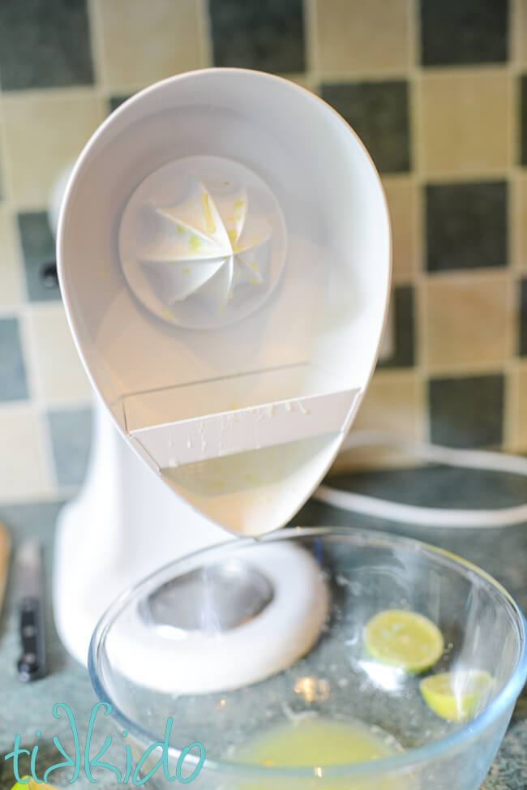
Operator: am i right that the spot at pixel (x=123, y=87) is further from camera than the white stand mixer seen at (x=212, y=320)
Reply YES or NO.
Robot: YES.
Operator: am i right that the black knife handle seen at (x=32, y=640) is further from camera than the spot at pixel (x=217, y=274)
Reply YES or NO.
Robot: YES.
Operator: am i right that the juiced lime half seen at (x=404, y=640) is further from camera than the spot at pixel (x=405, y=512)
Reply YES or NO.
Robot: NO.
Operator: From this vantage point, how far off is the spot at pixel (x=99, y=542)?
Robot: About 72.1 centimetres.
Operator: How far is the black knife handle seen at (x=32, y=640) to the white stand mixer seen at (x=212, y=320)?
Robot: About 24.8 centimetres.
